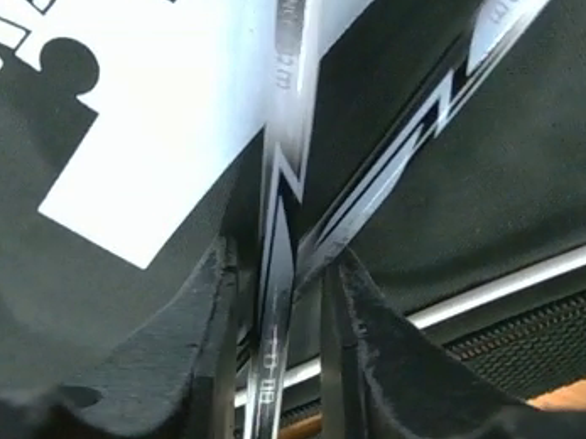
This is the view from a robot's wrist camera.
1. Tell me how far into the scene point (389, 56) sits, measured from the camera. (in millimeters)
116 mm
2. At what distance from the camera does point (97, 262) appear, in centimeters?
15 cm
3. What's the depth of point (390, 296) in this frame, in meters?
0.15 m
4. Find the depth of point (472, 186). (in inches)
5 in
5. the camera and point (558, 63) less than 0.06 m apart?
no
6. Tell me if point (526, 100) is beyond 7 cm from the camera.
yes
